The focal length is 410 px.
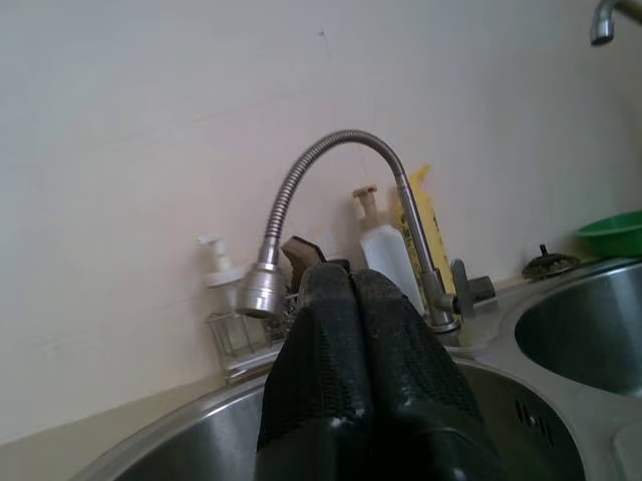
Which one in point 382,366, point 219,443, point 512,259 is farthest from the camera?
point 512,259

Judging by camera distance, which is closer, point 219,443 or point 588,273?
point 219,443

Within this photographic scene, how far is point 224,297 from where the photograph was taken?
47.5cm

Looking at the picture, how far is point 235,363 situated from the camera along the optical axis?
0.456 meters

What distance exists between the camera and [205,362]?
514 millimetres

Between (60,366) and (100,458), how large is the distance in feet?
0.594

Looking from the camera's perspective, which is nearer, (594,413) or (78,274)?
(594,413)

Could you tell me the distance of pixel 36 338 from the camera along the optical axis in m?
0.487

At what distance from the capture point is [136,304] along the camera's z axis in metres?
0.504

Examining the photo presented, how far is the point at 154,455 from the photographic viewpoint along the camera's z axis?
1.150ft

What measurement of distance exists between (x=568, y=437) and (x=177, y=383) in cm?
43.3

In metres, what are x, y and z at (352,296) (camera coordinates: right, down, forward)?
(0.005, 0.011, 0.077)

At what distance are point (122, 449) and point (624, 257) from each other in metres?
0.602

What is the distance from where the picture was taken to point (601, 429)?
0.732 feet

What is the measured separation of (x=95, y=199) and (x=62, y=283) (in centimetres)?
10.8

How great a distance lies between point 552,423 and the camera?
0.835 ft

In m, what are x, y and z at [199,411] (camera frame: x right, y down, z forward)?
(-0.124, 0.170, 0.402)

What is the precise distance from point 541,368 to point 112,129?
0.529 meters

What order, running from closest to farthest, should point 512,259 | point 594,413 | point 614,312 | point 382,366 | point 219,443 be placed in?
1. point 382,366
2. point 594,413
3. point 219,443
4. point 614,312
5. point 512,259

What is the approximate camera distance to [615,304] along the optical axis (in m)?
0.483

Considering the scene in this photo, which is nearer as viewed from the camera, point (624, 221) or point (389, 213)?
point (389, 213)

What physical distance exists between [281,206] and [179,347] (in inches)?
10.92

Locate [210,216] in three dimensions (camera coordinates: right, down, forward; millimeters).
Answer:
(-145, -29, 519)
